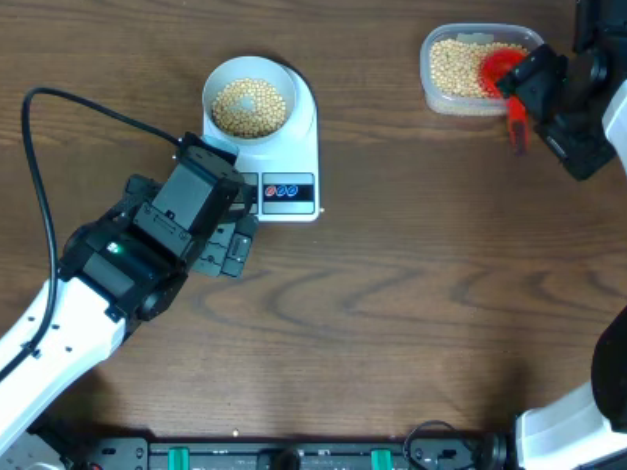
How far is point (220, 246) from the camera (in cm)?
69.4
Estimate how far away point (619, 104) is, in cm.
55.5
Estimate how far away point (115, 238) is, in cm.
53.5
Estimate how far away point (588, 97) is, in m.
0.610
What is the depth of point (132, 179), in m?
0.717
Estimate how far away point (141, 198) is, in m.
0.697
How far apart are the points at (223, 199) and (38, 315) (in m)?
0.174
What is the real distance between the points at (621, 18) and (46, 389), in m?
0.566
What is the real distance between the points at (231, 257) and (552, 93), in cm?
36.3
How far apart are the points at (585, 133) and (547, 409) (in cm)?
28.7
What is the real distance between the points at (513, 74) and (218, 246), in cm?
37.8
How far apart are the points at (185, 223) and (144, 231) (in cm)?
3.6
